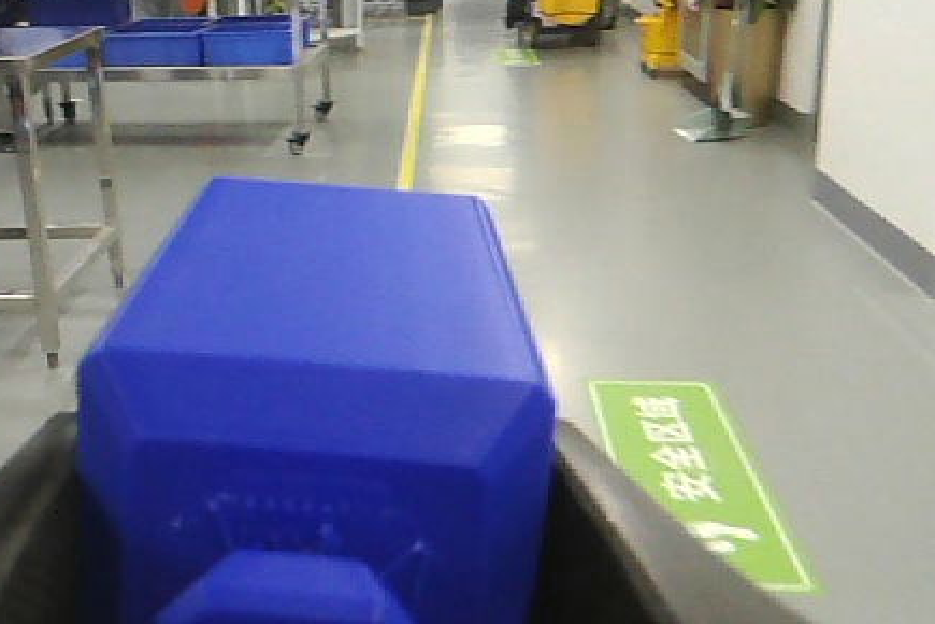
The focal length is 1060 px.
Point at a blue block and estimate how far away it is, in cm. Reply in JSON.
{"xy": [306, 373], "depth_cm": 9.7}
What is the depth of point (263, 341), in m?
0.101
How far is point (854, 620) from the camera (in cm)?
157.8
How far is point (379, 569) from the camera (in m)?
0.088
